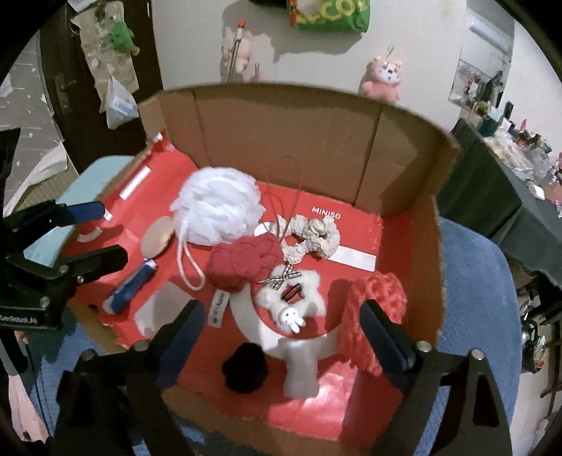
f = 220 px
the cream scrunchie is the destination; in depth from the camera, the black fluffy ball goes farther
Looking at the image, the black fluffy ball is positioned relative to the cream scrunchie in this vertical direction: down.
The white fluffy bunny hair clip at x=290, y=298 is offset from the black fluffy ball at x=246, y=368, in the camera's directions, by 33 mm right, 41 mm up and 50 mm forward.
